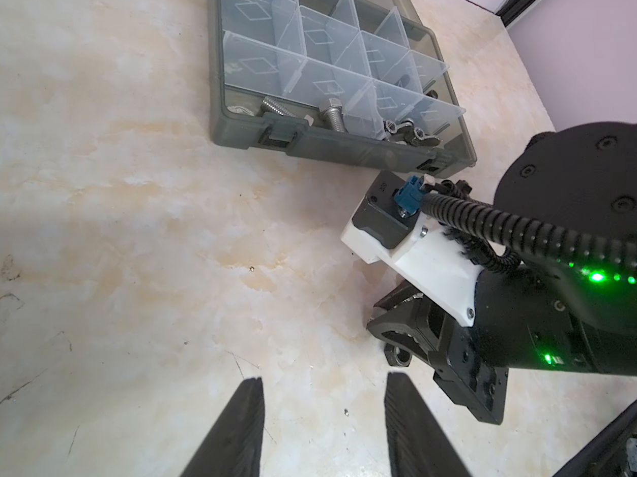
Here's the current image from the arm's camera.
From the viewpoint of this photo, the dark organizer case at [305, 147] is 30.1 cm away.
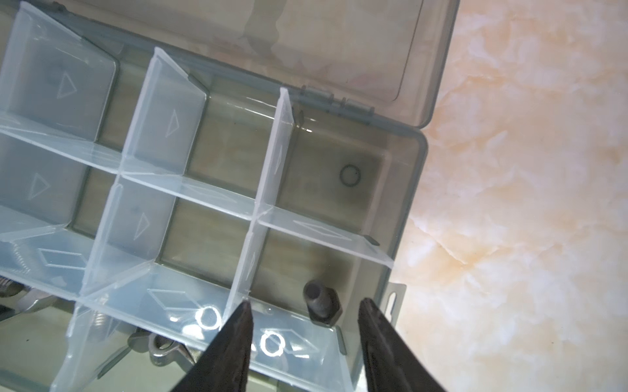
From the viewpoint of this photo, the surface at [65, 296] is 11.0 cm away.
